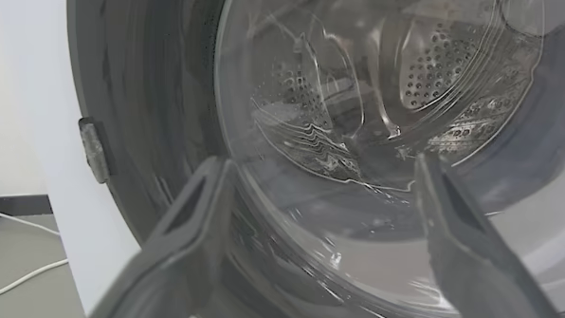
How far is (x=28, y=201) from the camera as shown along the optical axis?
1.133 metres

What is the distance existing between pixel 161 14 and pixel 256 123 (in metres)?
0.126

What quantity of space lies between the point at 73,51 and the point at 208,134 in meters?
0.110

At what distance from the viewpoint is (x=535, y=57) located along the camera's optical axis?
0.390 metres

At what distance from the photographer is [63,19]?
1.110 ft

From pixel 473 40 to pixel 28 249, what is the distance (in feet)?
3.263

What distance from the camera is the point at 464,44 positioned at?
0.392m

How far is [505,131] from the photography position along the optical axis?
0.431m

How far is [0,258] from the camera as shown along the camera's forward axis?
1.017m

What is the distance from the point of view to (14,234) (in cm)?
108.6

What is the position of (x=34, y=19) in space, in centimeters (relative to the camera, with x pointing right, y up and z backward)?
(-17.2, 9.8, -33.9)

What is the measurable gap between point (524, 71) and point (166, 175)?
1.054 feet

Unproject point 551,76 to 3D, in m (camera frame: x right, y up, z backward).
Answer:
(0.239, 0.074, -0.390)

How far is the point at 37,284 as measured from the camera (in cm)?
93.7

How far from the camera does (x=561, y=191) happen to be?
39.2 centimetres

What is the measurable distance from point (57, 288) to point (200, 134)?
70.2 cm

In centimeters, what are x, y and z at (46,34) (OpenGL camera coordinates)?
(-16.6, 8.8, -34.4)
